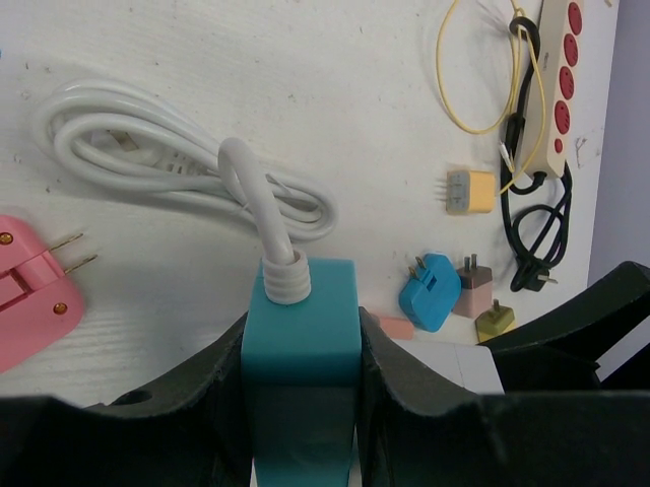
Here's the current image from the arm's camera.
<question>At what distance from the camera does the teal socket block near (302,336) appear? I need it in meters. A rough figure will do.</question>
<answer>0.10</answer>
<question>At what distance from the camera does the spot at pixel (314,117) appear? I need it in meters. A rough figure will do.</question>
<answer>0.29</answer>
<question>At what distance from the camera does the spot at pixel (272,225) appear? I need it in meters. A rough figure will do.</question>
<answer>0.11</answer>
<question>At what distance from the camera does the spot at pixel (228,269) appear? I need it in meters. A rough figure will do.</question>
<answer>0.26</answer>
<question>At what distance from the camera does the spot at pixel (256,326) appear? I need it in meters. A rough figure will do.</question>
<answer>0.10</answer>
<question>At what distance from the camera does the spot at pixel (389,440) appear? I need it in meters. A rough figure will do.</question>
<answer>0.07</answer>
